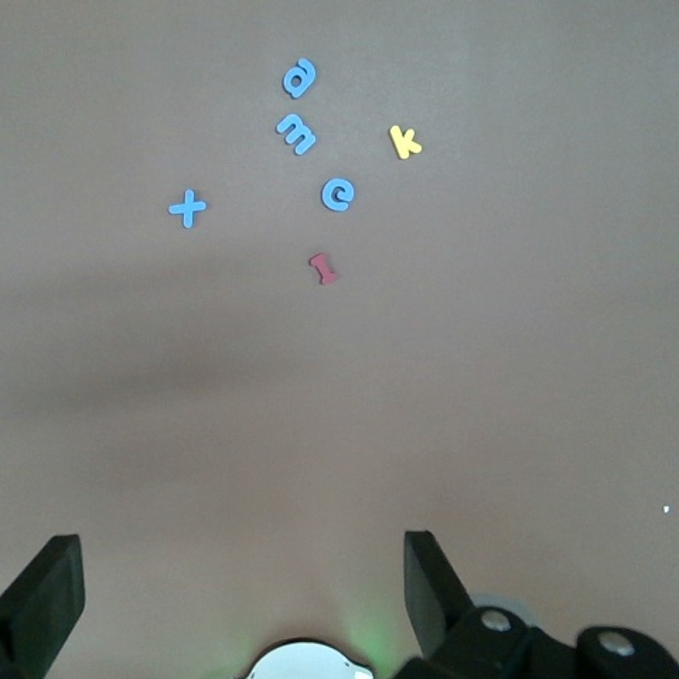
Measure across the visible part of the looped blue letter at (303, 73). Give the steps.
True size ≈ 3.6 cm
Edge pixels: (286, 91), (313, 64)
Size in pixels = √((313 − 286)² + (91 − 64)²) = 38 px
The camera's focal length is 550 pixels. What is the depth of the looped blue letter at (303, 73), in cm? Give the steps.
Depth = focal length × true size / size in pixels = 550 × 3.6 / 38 = 52.1 cm
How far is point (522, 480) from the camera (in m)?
0.66
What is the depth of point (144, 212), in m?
0.56
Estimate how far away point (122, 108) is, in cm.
53.2
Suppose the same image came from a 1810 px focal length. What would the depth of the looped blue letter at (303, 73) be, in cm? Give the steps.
Depth = focal length × true size / size in pixels = 1810 × 3.6 / 38 = 171.5 cm
